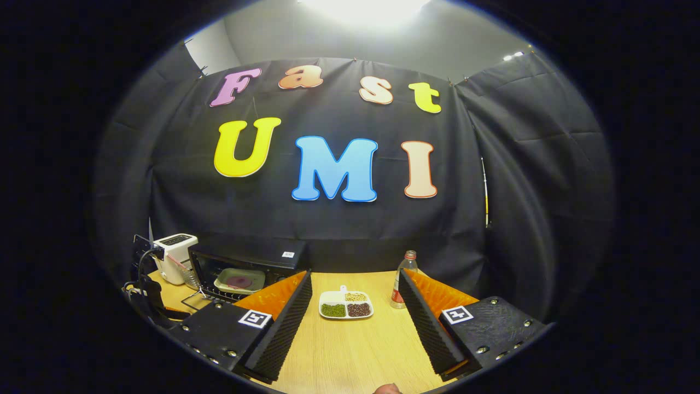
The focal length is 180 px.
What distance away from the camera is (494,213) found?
674 millimetres

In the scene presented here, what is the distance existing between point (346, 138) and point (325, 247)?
1.657ft

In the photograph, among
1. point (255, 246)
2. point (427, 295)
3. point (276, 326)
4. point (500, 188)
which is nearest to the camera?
point (276, 326)

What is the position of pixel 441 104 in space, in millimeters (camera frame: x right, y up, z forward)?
(518, 626, 763)

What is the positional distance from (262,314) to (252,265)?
0.331 m

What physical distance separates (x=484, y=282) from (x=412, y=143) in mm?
940

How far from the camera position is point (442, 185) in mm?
738

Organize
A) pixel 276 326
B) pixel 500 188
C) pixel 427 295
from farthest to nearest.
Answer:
pixel 500 188
pixel 427 295
pixel 276 326

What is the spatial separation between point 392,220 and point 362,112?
552mm

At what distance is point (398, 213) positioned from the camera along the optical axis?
2.304ft

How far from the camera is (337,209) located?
26.30 inches

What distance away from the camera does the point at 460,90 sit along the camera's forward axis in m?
0.745

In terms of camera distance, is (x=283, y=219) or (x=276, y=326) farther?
(x=283, y=219)

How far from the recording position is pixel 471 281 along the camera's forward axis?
726mm

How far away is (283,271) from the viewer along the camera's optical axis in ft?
1.122

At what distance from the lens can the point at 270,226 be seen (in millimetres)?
636

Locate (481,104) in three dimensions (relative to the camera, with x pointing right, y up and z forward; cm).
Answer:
(75.1, 63.0, 64.6)

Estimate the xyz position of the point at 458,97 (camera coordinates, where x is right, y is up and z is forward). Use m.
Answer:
(0.684, 0.752, 0.769)

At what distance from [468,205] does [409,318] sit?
0.667m

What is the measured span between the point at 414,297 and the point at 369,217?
58.7cm

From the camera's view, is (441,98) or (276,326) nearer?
(276,326)

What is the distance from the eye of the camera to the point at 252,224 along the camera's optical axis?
62.6 cm

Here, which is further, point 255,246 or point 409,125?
point 409,125
